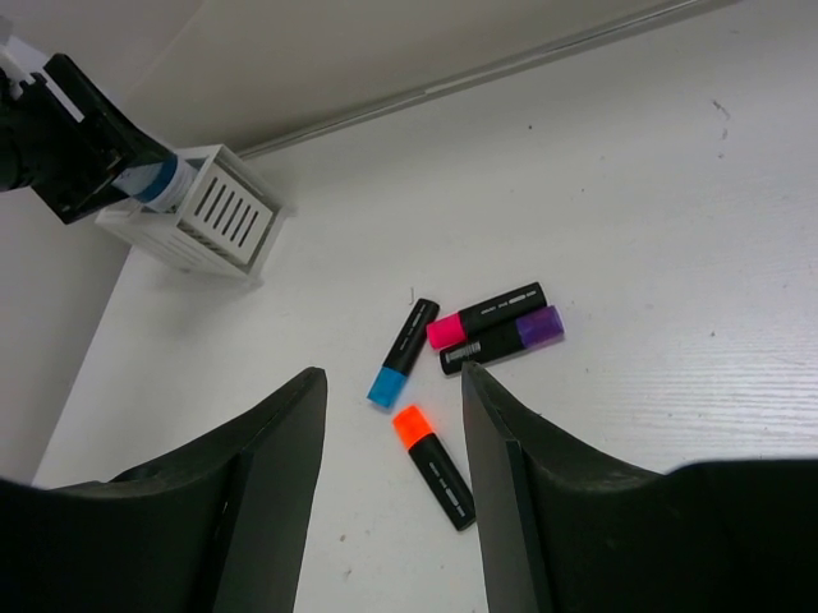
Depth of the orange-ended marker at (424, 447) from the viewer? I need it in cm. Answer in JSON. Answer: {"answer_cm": 39.9}
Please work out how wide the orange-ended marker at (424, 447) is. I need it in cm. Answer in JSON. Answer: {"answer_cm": 2.5}
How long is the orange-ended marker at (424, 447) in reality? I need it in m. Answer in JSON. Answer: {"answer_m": 0.104}
